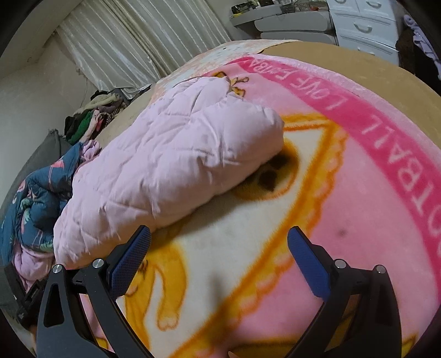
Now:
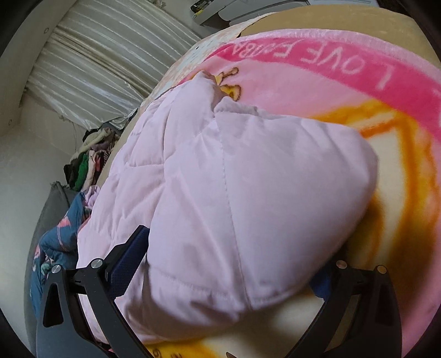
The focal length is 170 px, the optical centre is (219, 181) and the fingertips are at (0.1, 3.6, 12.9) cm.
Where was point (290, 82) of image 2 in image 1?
[276, 95]
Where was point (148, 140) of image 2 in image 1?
[182, 102]
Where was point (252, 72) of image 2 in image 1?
[256, 83]
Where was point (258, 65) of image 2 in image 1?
[262, 80]
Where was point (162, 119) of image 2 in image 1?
[194, 93]
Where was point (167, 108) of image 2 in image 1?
[198, 89]
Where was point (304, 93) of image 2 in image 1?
[281, 103]
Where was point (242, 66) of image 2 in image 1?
[252, 77]
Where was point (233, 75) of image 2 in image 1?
[243, 82]
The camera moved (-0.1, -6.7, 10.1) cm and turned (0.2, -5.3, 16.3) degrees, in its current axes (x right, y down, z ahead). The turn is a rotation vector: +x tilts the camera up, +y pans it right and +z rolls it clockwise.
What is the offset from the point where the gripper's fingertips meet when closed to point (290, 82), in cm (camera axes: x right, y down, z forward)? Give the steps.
Same point in image 1: (276, 95)
Lens distortion: too large to triangulate
Depth ≈ 15.6 cm
Right of the camera ≈ 8.0 cm
Down from the camera ≈ -11.2 cm
Offset = (right, down, depth) − fingertips = (8.0, -11.2, 15.6) − (0.1, 3.6, 12.9) = (7.9, -14.8, 2.7) cm
Would the fingertips close on that exact spot? no
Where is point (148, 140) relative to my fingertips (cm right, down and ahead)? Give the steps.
Same point in image 1: (182, 102)
Lens distortion: too large to triangulate
Depth ≈ 14.1 cm
Right of the camera ≈ -6.4 cm
Down from the camera ≈ -3.7 cm
Offset = (right, down, depth) − fingertips = (-6.4, -3.7, 14.1) − (0.1, 3.6, 12.9) = (-6.5, -7.3, 1.2) cm
Would the fingertips close on that exact spot? no
